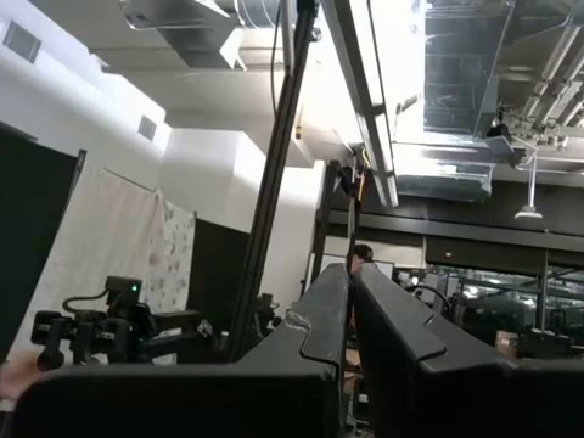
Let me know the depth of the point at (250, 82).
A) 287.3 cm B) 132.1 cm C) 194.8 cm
A
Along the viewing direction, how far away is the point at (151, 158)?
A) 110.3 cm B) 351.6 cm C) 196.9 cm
B
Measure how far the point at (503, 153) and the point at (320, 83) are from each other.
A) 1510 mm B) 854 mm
A
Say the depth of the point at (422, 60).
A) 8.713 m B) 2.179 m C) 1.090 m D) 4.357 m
B
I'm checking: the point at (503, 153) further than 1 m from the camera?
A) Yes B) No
A
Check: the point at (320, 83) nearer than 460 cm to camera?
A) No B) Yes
B
